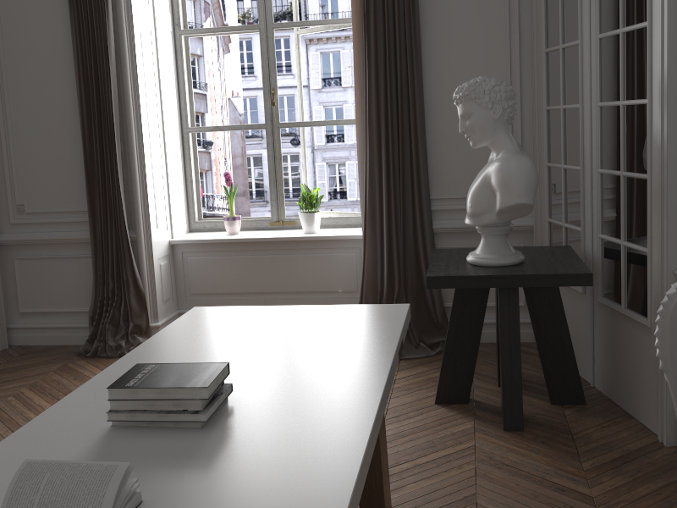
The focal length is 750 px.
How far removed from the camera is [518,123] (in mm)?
4668

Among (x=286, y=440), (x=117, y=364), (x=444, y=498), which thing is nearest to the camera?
(x=286, y=440)

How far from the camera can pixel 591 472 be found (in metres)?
3.11

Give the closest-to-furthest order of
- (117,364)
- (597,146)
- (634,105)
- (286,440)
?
(286,440) < (117,364) < (634,105) < (597,146)

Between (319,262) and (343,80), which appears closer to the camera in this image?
(319,262)

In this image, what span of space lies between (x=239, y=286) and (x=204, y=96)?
3.60 metres

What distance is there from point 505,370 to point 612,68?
154 centimetres

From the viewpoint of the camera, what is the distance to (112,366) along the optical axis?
7.89 feet

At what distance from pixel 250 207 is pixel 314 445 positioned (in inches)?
278

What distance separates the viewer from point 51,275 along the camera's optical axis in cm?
540

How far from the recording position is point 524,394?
400cm

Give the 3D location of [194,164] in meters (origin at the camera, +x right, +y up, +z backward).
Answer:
(-1.14, 0.71, -5.92)

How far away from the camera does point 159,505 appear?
1502 millimetres

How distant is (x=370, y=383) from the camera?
2.11 metres

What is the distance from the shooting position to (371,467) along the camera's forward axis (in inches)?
105

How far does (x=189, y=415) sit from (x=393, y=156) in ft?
10.1

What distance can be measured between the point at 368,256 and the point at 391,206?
1.21 feet

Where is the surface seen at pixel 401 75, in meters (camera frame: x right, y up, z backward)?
(0.39, 1.11, -4.61)

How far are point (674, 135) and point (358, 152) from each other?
2143 millimetres

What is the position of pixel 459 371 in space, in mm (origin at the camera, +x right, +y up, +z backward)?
(623, -603, -3881)

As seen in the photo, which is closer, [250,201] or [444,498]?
[444,498]

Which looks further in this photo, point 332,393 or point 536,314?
point 536,314

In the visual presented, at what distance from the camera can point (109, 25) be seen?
490cm
